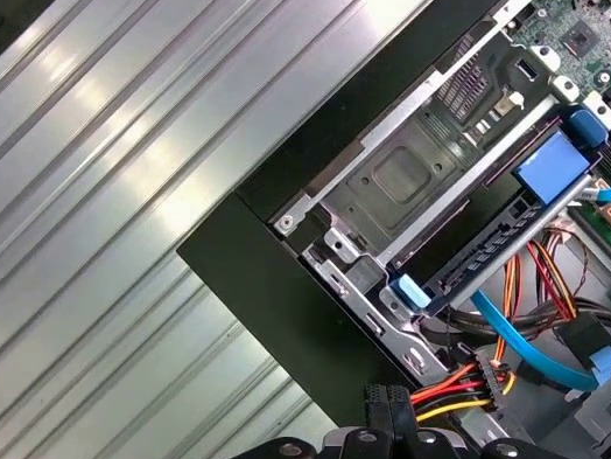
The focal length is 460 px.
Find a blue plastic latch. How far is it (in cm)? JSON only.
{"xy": [406, 286], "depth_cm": 19.9}
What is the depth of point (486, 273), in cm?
21.4
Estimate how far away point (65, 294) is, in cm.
37.7
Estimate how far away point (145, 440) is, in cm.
37.3
